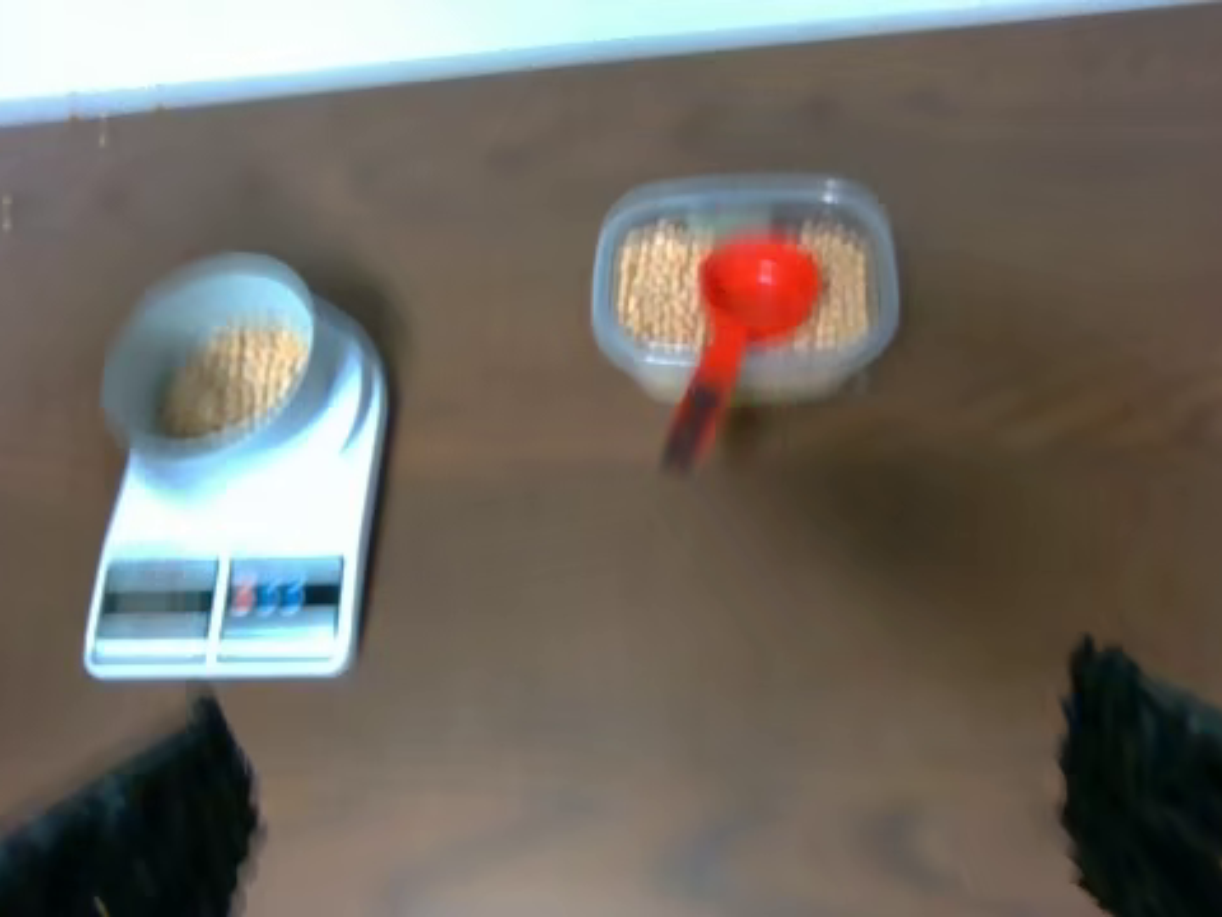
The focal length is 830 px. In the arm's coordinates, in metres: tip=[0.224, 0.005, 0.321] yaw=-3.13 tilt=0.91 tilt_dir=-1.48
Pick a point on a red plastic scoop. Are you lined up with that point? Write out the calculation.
Red plastic scoop: pixel (762, 276)
Going straight down, the gripper lands at: (696, 853)
Gap right in the picture ≈ 0.045 m
Gap up in the picture ≈ 0.282 m
Picture right, in the arm's axes = (cos(yaw), sin(yaw)) = (cos(-3.13), sin(-3.13)) = (-1.000, -0.012)
Picture up, in the arm's axes = (-sin(yaw), cos(yaw)) = (0.012, -1.000)
Move = gap right × picture right + gap up × picture up = 0.045 × (-1.000, -0.012) + 0.282 × (0.012, -1.000) = (-0.042, -0.283) m
New position = tip + move = (0.224, 0.005) + (-0.042, -0.283) = (0.182, -0.278) m
Length of the move = √((-0.042)² + (-0.283)²) = 0.286 m
Lined up (within 0.02 m)? 0.286 ≥ 0.02, so no
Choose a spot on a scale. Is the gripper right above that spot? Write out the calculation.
Scale: pixel (235, 548)
Going straight down, the gripper lands at: (696, 853)
Gap right in the picture ≈ -0.251 m
Gap up in the picture ≈ 0.151 m
Picture right, in the arm's axes = (cos(yaw), sin(yaw)) = (cos(-3.13), sin(-3.13)) = (-1.000, -0.012)
Picture up, in the arm's axes = (-sin(yaw), cos(yaw)) = (0.012, -1.000)
Move = gap right × picture right + gap up × picture up = -0.251 × (-1.000, -0.012) + 0.151 × (0.012, -1.000) = (0.253, -0.148) m
New position = tip + move = (0.224, 0.005) + (0.253, -0.148) = (0.477, -0.143) m
Length of the move = √(0.253² + (-0.148)²) = 0.293 m
Lined up (within 0.02 m)? 0.293 ≥ 0.02, so no
